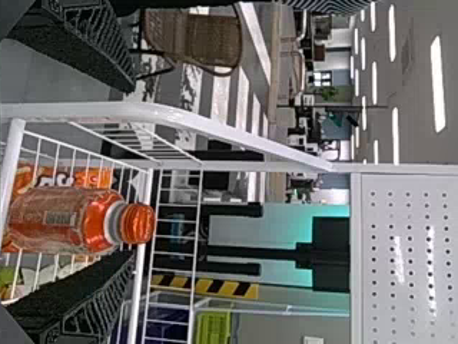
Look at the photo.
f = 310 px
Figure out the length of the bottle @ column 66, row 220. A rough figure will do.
133 millimeters
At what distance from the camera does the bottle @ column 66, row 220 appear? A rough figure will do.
274 millimeters
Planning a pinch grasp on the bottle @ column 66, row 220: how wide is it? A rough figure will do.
60 millimeters
